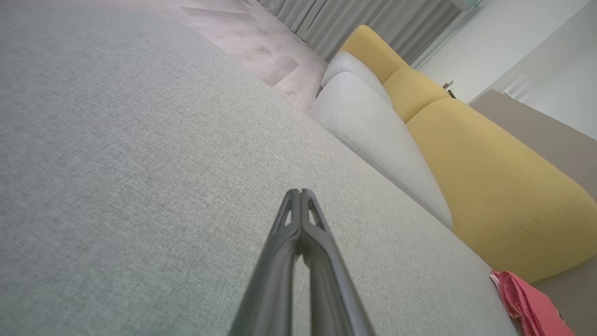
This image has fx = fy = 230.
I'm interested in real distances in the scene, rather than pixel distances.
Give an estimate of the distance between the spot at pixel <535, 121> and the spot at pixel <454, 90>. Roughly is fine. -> The spot at pixel <535, 121> and the spot at pixel <454, 90> sit about 896 mm from each other.
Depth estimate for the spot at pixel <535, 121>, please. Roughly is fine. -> The distance between the lens and the spot at pixel <535, 121> is 1122 mm.
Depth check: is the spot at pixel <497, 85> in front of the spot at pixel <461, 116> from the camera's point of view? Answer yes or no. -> No.
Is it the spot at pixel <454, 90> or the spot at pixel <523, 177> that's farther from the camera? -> Of the two, the spot at pixel <454, 90> and the spot at pixel <523, 177>, the farther is the spot at pixel <454, 90>.
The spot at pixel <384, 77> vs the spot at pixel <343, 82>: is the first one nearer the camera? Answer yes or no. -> No.
